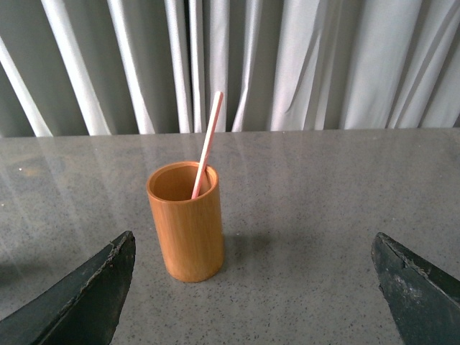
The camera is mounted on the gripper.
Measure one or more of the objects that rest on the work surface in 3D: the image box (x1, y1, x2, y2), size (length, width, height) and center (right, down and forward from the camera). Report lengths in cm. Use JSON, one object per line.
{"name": "orange cup", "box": [147, 162, 224, 282], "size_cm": [8.2, 7.7, 12.9], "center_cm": [-5.0, 6.4, 35.3]}

